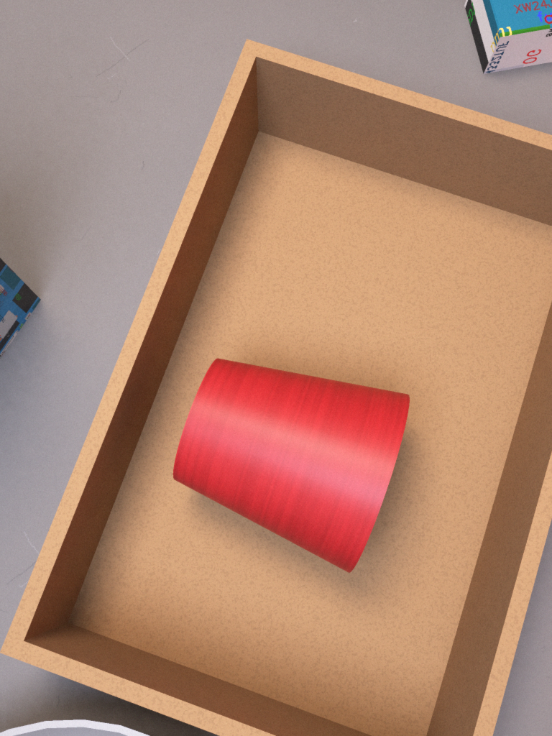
[request] Can you tell if the spot at (521, 184) is closer to the camera than the cup near (294, 453)? (yes/no)
[reply] No.
[request] please estimate depth for the spot at (393, 420)
Reply in plain English.
[reply] Along the camera's viewing axis, the spot at (393, 420) is 33.8 cm out.
[request] Report the point-to-point distance between the spot at (480, 461) and the cup near (294, 453). Reply in plain English.
[reply] Straight-line distance, the spot at (480, 461) to the cup near (294, 453): 12.8 cm.
[request] For the spot at (444, 40) and the spot at (133, 635), which is farther from the camera? Reply in plain English.
[reply] Of the spot at (444, 40) and the spot at (133, 635), the one sitting further away is the spot at (444, 40).
[request] Less than 55 cm between the lens and the spot at (300, 567)? (yes/no)
[reply] Yes.
[request] Give the depth of the spot at (480, 461) relative to the camera. Reply in plain English.
[reply] The distance between the lens and the spot at (480, 461) is 41.4 cm.
